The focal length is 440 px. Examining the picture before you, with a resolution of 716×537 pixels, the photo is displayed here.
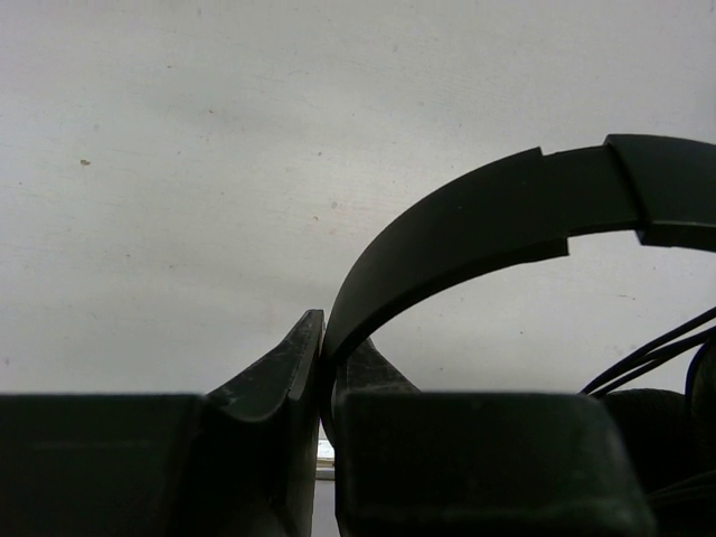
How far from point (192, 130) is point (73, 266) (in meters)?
0.144

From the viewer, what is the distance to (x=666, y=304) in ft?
1.456

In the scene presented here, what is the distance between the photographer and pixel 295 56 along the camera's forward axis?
0.372m

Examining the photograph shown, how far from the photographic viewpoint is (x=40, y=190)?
33.8cm

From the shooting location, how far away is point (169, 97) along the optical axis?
35.4 cm

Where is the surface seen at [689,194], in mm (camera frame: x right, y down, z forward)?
(47, -11, 61)

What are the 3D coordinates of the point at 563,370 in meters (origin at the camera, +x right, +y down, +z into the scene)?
(0.207, 0.095, 0.423)

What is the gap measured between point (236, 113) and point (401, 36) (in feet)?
0.533

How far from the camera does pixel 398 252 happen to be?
82 millimetres

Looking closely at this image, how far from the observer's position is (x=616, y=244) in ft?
1.419

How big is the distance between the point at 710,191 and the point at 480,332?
1.179 ft

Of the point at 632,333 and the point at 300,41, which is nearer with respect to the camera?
the point at 300,41

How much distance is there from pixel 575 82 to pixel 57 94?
1.500 ft

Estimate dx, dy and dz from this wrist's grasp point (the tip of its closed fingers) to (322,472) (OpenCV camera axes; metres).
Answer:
(-0.002, 0.036, -0.033)

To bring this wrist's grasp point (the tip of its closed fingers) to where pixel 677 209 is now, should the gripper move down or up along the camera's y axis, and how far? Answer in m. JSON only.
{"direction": "up", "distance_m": 0.025}

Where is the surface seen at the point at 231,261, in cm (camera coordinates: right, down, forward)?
(-9.8, -1.0, 36.5)

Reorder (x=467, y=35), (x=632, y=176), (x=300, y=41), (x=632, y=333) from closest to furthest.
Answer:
(x=632, y=176) < (x=300, y=41) < (x=467, y=35) < (x=632, y=333)

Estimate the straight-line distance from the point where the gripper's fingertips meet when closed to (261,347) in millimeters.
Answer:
236

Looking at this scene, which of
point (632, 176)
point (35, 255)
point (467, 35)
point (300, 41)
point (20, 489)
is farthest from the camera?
point (467, 35)

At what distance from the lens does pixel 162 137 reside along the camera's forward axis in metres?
0.354

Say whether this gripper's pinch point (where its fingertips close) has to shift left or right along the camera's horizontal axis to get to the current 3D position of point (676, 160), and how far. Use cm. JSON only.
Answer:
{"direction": "right", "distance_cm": 5.4}

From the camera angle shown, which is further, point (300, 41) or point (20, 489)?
point (300, 41)

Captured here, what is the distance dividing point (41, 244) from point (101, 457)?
0.381 m

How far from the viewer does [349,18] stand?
38.1 cm

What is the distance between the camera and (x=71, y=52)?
340 millimetres

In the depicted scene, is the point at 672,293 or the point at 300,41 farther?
the point at 672,293

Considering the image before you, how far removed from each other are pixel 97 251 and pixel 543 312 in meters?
0.396
